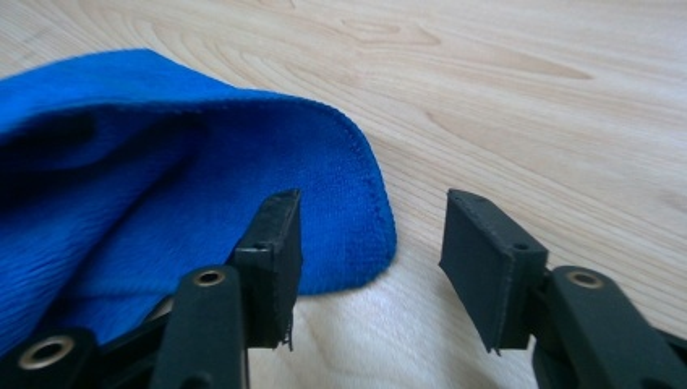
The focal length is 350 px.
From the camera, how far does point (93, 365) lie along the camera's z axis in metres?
0.053

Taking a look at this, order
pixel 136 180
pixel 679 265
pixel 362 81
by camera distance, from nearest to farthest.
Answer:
1. pixel 679 265
2. pixel 136 180
3. pixel 362 81

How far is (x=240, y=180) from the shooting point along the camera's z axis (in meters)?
0.142

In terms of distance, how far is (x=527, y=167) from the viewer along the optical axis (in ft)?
0.450

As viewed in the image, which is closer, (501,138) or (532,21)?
(501,138)

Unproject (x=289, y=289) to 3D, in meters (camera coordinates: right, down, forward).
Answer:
(-0.012, 0.021, 0.079)

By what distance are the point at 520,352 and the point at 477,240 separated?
0.162 feet

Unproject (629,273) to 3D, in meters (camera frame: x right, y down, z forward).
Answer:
(0.091, 0.025, 0.111)

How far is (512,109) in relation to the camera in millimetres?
154

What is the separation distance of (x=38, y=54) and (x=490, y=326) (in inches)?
12.42

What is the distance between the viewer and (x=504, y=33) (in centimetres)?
18.3

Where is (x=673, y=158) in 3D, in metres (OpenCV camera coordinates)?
(0.123, -0.013, 0.131)

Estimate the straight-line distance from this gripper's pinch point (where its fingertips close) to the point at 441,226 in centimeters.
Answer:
3.3

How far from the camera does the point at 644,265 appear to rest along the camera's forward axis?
112mm

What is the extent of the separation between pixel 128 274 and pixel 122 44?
0.182 meters

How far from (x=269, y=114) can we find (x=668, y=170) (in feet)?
0.506

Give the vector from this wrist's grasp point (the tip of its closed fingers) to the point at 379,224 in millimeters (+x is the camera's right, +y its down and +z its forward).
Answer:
(3, 3, -1)

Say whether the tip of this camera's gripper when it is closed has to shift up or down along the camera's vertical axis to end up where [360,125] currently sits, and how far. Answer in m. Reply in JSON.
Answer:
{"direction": "up", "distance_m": 0.038}

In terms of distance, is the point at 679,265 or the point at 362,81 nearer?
the point at 679,265

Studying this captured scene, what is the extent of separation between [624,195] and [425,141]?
74mm

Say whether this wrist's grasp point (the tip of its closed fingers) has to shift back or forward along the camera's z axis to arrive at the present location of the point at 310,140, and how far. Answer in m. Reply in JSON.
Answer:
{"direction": "forward", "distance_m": 0.029}

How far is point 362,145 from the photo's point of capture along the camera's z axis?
13.3 centimetres

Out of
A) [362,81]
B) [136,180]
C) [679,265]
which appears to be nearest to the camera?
[679,265]

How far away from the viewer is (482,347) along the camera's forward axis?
0.347 ft

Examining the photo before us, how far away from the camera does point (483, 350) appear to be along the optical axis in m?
0.105

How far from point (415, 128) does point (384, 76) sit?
0.127 feet

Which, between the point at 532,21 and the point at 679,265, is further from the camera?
the point at 532,21
